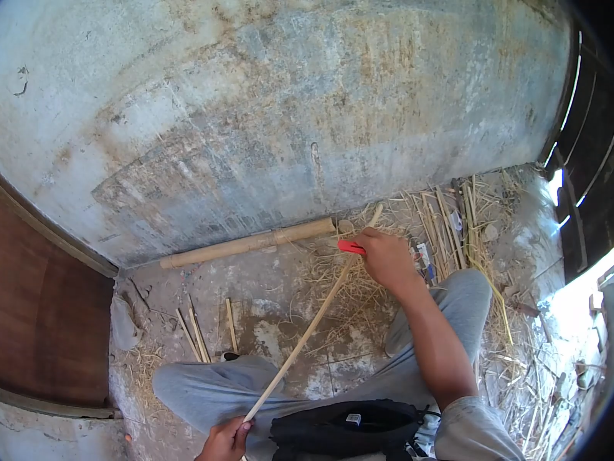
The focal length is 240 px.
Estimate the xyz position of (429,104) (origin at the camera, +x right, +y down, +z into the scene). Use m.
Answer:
(0.420, -0.415, 0.632)

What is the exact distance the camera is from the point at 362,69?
1.719 feet

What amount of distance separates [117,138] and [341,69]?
67.7cm

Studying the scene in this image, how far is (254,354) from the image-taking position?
0.78 metres

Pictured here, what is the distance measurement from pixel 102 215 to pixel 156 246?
313 millimetres

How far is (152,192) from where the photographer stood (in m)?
0.71

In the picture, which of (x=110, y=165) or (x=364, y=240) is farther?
(x=110, y=165)

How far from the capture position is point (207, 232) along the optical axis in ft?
3.19

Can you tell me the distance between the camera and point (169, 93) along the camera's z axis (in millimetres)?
460

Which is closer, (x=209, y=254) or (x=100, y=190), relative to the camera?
(x=100, y=190)

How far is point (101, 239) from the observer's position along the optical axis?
821mm

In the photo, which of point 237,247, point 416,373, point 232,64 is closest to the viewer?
point 416,373

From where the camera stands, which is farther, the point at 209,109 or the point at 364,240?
the point at 209,109

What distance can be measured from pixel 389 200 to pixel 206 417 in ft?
3.26

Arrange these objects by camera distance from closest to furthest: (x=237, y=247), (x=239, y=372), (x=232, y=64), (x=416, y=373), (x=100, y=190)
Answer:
(x=416, y=373), (x=232, y=64), (x=239, y=372), (x=100, y=190), (x=237, y=247)

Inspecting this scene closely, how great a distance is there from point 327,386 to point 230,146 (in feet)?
2.78

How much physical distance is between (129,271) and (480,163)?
2.00 m

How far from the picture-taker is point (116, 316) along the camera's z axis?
0.85m

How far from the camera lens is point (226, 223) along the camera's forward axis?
3.132ft

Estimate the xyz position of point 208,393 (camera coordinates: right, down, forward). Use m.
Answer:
(-0.179, 0.314, 0.346)

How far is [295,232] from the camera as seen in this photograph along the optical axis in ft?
3.16

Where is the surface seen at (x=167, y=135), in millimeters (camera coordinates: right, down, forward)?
(-398, -278, 562)

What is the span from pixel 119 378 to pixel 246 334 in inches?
32.08
